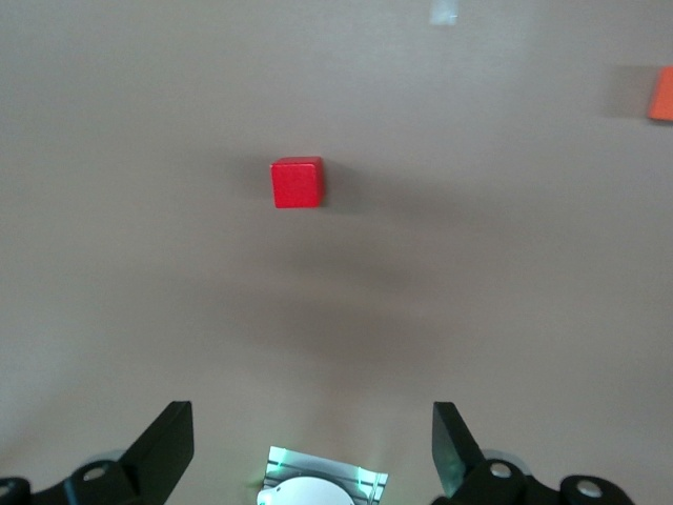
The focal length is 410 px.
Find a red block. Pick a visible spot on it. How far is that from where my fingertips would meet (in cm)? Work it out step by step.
Where the fingertips would meet: at (314, 411), depth ≈ 16.4 cm
Red block: at (296, 176), depth ≈ 43.4 cm
Forward = object depth - fingertip depth = 43.4 - 16.4 = 27.0 cm
Right of the fingertips ≈ -3.6 cm
Down from the fingertips ≈ -14.8 cm
Total distance = √(forward² + right² + down²) = √(27.0² + (-3.6)² + (-14.8)²) = 31.0 cm
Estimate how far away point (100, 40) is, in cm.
44.4
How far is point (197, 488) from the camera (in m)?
0.721
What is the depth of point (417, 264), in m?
0.510
